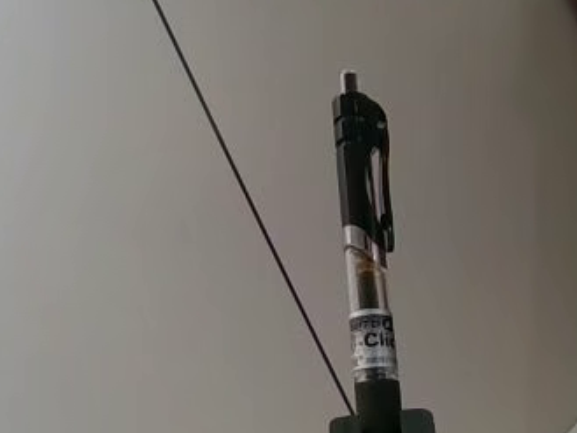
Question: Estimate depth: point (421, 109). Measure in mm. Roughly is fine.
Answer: 700 millimeters

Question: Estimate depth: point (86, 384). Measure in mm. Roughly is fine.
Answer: 500 millimeters

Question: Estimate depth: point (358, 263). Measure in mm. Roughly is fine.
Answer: 177 millimeters

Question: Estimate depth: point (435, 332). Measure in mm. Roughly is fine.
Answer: 651 millimeters

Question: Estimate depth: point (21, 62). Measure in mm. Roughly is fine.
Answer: 528 millimeters

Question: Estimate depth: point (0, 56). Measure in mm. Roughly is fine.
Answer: 522 millimeters

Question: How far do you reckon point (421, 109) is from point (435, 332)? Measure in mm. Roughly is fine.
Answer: 225 millimeters

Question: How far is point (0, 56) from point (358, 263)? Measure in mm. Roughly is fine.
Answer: 433 millimeters

